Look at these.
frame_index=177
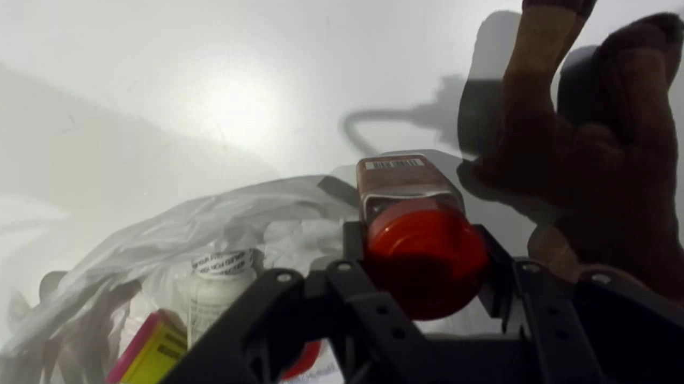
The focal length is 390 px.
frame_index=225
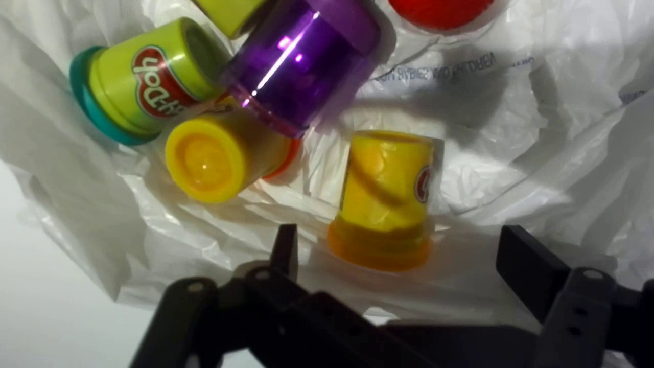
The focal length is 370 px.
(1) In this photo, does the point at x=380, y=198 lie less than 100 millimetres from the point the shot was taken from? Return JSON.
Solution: {"result": false}
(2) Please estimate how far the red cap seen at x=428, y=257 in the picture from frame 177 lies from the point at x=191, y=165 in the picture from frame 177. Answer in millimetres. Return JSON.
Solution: {"result_mm": 208}
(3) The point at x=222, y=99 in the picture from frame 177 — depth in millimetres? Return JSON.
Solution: {"result_mm": 275}
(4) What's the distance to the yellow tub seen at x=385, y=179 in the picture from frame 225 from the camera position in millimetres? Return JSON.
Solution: {"result_mm": 157}
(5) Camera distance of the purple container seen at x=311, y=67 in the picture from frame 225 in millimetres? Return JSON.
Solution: {"result_mm": 143}
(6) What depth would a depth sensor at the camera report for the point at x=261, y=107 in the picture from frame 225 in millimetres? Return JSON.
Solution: {"result_mm": 149}
